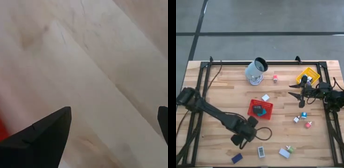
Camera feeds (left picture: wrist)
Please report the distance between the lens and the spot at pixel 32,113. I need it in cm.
About 15.1cm

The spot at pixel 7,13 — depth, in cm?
About 14.7cm

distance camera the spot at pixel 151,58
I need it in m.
About 0.114m

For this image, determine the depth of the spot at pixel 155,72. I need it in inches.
About 4.5in

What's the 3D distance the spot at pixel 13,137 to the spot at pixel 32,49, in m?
About 0.095m

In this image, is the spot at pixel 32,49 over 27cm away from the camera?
No

